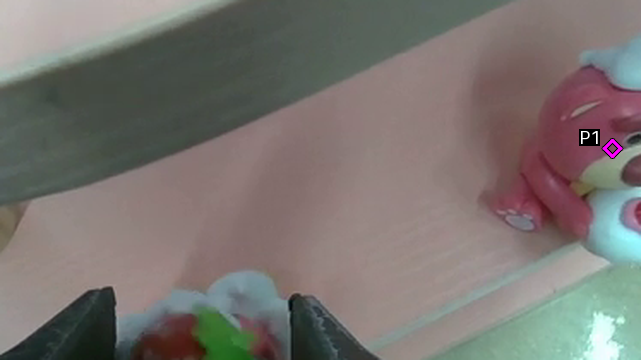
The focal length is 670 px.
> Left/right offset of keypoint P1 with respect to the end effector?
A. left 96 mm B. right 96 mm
B. right 96 mm
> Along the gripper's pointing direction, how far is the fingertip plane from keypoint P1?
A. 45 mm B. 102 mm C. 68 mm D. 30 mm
D. 30 mm
